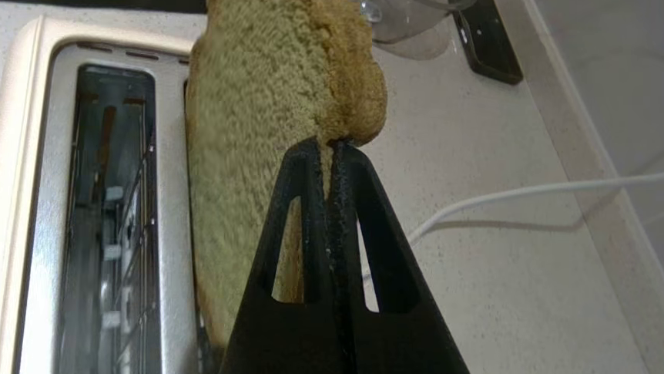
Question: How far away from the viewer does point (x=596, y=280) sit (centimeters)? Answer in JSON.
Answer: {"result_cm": 56.0}

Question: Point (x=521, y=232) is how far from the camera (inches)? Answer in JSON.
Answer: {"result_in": 21.3}

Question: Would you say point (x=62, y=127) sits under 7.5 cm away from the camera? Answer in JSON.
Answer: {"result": false}

